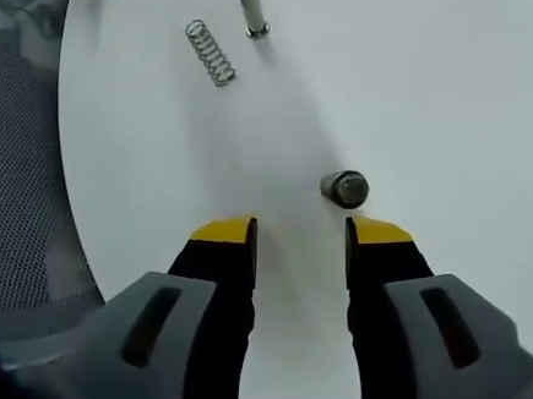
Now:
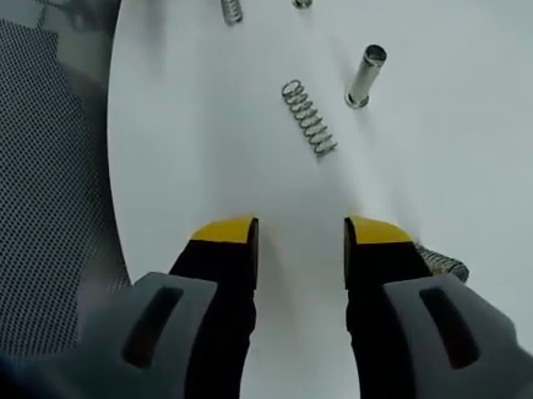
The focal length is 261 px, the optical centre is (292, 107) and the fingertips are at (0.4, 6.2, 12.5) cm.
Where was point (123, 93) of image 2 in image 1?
[74, 75]
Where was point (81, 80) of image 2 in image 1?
[42, 71]
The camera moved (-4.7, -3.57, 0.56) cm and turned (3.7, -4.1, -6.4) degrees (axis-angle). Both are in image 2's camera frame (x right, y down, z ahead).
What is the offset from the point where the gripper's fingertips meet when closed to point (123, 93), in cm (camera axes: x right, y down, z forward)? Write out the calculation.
Same point in image 1: (74, 75)
Lens distortion: too large to triangulate
Depth ≈ 18.8 cm
Right of the camera ≈ -14.4 cm
Down from the camera ≈ -1.2 cm
Offset = (right, down, depth) - fingertips = (-14.4, -1.2, 18.8) - (0.4, 6.2, 12.5) = (-14.8, -7.4, 6.3) cm
Between the fingers? no
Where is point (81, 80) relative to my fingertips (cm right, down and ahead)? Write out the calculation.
Same point in image 1: (42, 71)
Lens distortion: too large to triangulate
Depth ≈ 20.4 cm
Right of the camera ≈ -21.9 cm
Down from the camera ≈ -2.9 cm
Offset = (right, down, depth) - fingertips = (-21.9, -2.9, 20.4) - (0.4, 6.2, 12.5) = (-22.3, -9.1, 7.9) cm
Between the fingers? no
